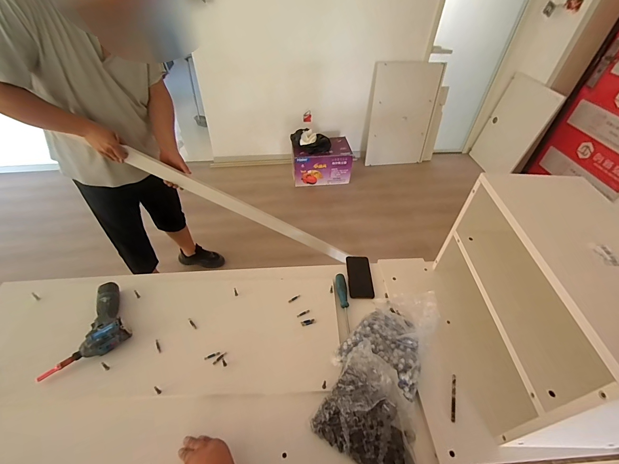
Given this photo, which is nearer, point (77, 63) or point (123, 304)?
point (123, 304)

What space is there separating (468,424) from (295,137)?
8.191 ft

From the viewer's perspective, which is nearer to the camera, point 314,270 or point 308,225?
point 314,270

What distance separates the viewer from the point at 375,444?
63.3 centimetres

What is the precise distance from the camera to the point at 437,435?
678 mm

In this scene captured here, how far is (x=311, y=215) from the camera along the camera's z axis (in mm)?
2542

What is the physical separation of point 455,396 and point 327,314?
0.377 meters

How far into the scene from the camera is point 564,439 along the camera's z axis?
0.659 m

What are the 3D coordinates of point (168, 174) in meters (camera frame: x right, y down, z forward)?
(-0.615, -0.250, 1.298)

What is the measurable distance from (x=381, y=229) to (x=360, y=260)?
1611 millimetres

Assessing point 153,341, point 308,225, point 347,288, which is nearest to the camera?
point 153,341

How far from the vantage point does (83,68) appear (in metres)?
1.030

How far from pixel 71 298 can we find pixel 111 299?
0.938 feet

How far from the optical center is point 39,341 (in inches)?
35.57

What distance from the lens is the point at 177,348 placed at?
0.812m

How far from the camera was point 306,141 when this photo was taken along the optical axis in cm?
268.6

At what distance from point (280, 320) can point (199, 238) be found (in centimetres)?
140.9

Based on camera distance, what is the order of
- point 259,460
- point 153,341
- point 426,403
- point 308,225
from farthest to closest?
point 308,225
point 153,341
point 426,403
point 259,460

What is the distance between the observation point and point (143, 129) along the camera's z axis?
1263mm

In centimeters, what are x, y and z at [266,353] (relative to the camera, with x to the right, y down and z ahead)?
(-11.5, 32.4, 79.1)

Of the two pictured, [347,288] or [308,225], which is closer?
[347,288]

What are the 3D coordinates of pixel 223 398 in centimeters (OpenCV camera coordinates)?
(-21.1, 40.7, 72.4)

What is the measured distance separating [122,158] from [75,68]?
0.318m
